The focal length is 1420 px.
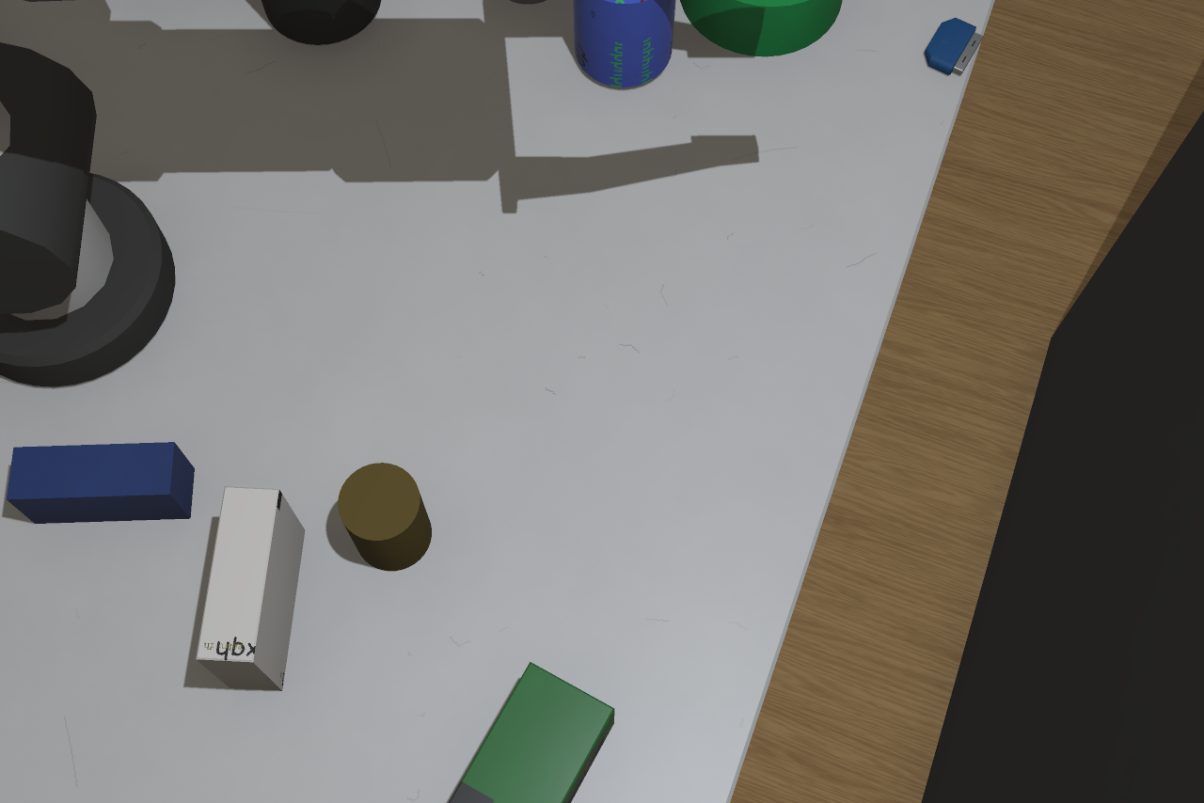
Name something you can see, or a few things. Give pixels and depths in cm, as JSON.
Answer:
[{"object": "box", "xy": [251, 590], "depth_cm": 67.8}, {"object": "block", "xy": [101, 482], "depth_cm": 72.9}]

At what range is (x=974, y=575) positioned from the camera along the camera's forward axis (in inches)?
54.67

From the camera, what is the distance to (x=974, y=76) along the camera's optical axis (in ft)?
5.311

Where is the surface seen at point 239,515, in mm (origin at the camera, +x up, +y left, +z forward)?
(-56, 177, 692)

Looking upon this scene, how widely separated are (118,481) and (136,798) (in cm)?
15.9

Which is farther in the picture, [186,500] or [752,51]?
[752,51]

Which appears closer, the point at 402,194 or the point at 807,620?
the point at 402,194

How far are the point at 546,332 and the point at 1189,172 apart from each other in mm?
572

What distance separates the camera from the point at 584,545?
757mm

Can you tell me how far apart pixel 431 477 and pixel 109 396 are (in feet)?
0.616

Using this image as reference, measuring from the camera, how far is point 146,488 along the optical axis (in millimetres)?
728

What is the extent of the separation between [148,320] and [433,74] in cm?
23.3

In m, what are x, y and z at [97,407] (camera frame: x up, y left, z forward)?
(-0.003, 0.280, 0.788)

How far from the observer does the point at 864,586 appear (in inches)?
54.51

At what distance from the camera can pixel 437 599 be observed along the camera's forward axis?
745 millimetres

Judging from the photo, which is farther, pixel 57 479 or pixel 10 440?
pixel 10 440

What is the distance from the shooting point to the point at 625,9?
797 millimetres

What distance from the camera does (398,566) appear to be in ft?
2.445
